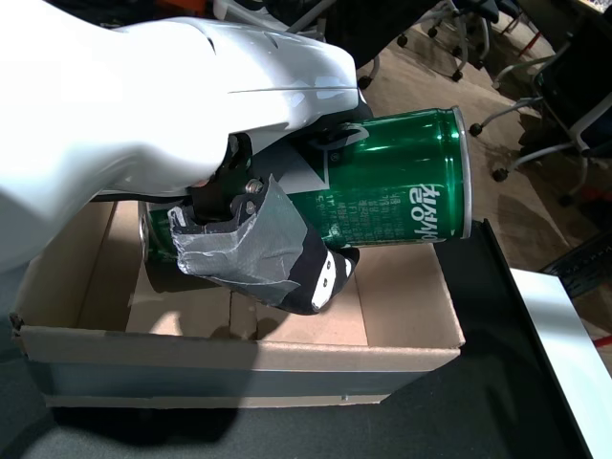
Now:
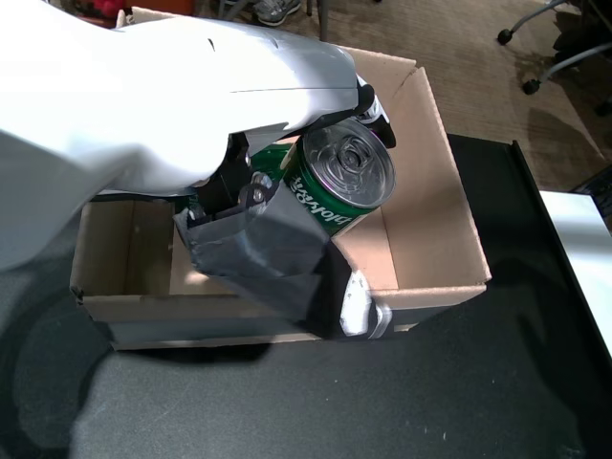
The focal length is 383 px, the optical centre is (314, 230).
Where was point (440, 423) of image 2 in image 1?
out of view
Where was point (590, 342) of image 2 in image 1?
[565, 429]
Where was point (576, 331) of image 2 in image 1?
[550, 415]
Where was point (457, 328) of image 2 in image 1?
[429, 405]
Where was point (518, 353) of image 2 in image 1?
[492, 436]
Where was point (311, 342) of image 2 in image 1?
[273, 412]
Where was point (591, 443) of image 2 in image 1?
out of view
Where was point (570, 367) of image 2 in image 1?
[546, 456]
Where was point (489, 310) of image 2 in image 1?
[461, 387]
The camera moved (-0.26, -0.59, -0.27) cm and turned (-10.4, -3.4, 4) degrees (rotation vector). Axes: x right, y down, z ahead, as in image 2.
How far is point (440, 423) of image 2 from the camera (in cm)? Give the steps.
Same point in image 1: out of view, so can't triangulate
Estimated depth: about 27.8 cm
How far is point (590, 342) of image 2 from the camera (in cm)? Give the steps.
Same point in image 1: (565, 429)
Lens distortion: small
With the camera's turn undone = (565, 429) rotated by (10.4, 3.4, -4) degrees = (590, 336)
Parallax in y = 336 - 342 = -6 px, too small to triangulate
Estimated depth: about 35.9 cm
